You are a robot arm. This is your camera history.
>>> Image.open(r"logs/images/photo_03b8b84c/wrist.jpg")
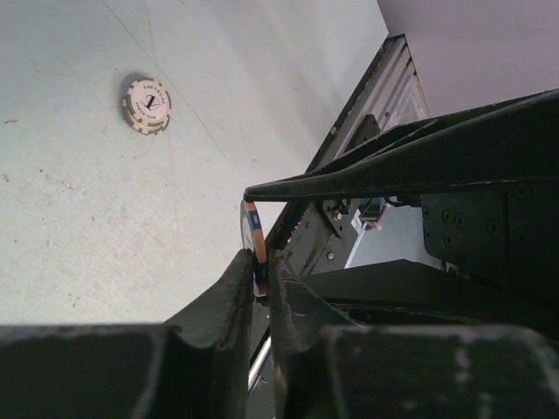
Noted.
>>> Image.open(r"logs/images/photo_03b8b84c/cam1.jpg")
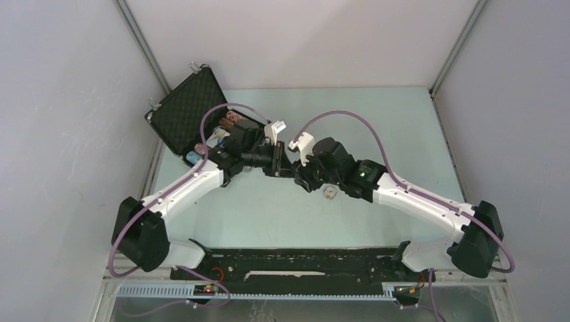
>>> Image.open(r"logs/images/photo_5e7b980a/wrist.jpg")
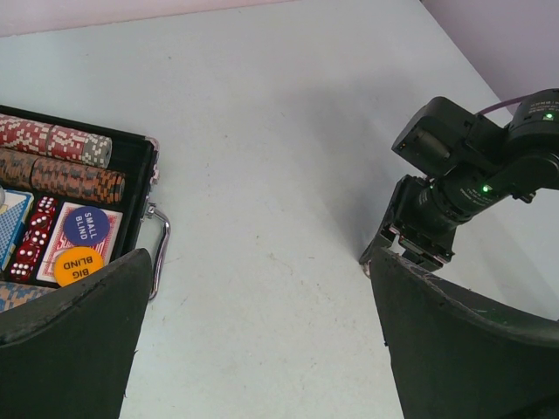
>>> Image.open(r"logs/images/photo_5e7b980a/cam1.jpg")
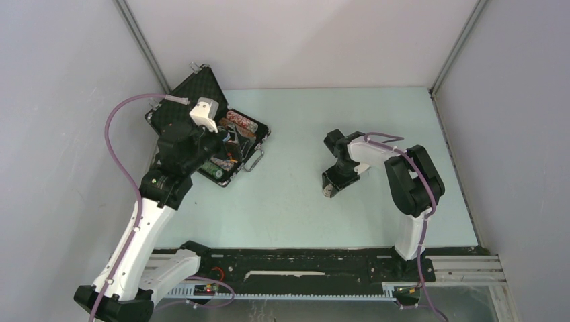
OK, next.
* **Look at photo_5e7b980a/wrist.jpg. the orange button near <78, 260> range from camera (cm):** 38.8
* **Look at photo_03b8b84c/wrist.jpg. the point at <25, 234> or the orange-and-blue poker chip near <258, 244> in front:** orange-and-blue poker chip near <258, 244>
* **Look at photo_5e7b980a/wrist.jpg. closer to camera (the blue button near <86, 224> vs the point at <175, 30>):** blue button near <86, 224>
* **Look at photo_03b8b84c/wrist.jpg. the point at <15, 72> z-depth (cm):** 24.1
